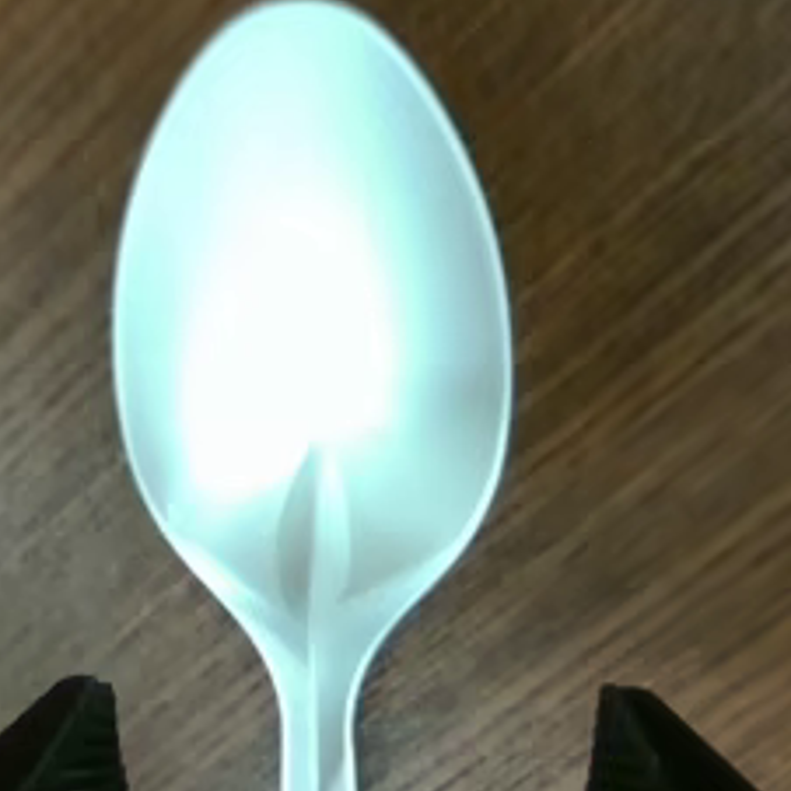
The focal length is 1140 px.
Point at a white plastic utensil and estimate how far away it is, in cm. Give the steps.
Pixel: (313, 316)
Endpoints: (134, 474), (495, 474)
Size in pixels = 495 - 134 = 361 px
Physical size ≈ 3.6 cm
Distance from the camera = focal length · physical size / size in pixels = 1140 · 3.6 / 361 = 11.4 cm
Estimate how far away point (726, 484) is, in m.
0.118
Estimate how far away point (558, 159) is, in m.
0.112
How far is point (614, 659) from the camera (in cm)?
12.3
